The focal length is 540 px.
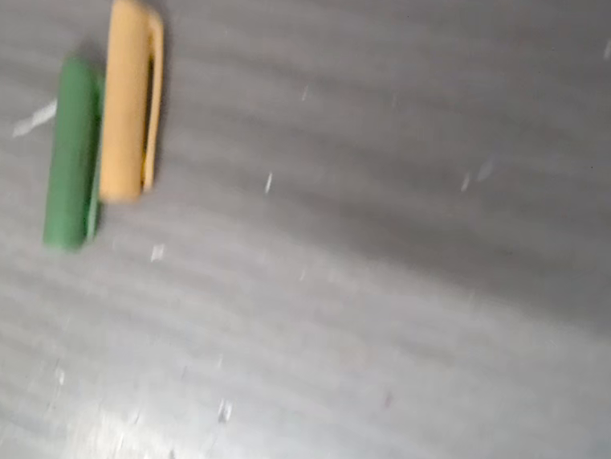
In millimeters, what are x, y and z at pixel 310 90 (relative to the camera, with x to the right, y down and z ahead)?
(0, -39, 166)

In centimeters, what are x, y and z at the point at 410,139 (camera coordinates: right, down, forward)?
(2.8, -2.4, 16.4)

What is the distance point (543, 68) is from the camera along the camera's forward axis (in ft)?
0.525

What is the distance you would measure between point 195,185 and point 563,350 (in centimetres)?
11.4

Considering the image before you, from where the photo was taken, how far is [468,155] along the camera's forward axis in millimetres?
163

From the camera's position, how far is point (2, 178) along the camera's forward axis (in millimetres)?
177

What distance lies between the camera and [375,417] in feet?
0.556

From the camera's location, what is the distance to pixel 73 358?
0.585 feet

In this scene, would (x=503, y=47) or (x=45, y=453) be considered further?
(x=45, y=453)

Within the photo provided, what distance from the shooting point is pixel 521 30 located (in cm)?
16.0

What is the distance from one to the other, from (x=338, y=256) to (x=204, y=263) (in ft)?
0.139

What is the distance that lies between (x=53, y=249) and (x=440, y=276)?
0.126 m

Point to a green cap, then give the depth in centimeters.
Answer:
[74, 155], 16.2 centimeters

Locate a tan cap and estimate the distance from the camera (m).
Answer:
(130,96), 0.159 m

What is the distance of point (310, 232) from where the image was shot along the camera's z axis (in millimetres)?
168

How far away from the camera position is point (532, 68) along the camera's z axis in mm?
160

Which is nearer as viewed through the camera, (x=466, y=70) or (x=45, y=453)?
(x=466, y=70)

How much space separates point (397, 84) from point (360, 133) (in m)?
0.016
